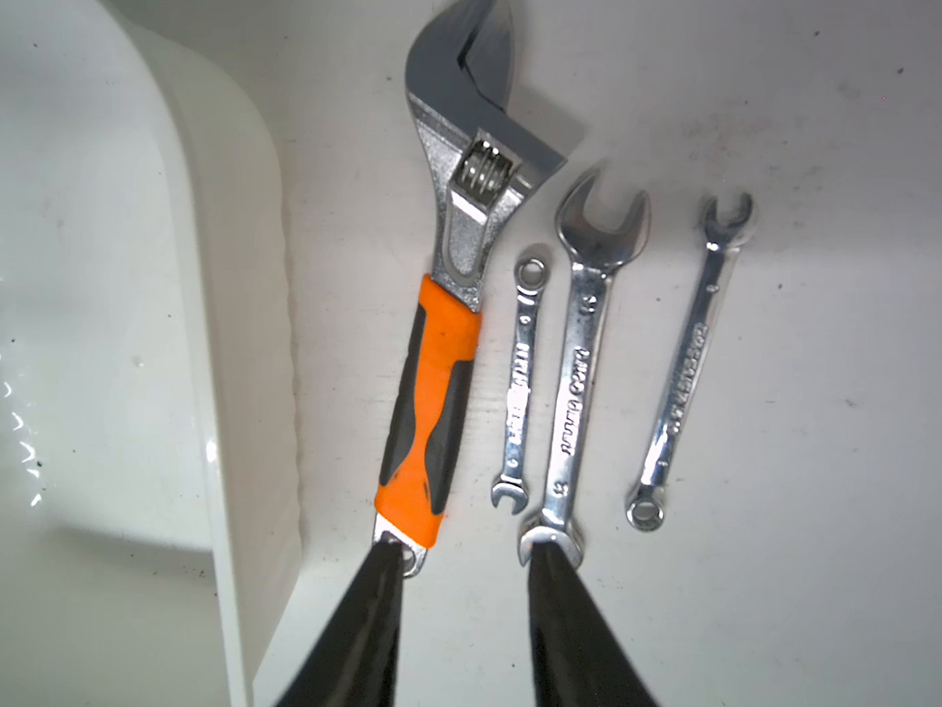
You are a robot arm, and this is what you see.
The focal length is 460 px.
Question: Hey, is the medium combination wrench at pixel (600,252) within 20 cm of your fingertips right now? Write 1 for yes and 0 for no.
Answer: 1

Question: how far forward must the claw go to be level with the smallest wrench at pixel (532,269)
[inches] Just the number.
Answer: 3.3

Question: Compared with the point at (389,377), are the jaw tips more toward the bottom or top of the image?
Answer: bottom

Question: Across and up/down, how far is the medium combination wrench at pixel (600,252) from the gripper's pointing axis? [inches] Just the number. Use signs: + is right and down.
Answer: (1.9, -1.4)

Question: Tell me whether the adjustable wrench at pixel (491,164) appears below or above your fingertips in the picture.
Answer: above

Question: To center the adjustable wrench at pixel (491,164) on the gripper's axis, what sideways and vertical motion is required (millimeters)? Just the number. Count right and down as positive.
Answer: (10, -61)

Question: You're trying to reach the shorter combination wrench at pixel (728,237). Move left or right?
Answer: right

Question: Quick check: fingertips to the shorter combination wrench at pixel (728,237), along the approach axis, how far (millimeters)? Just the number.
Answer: 79

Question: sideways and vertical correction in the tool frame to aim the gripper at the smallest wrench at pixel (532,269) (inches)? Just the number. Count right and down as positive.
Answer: (1.0, -1.1)

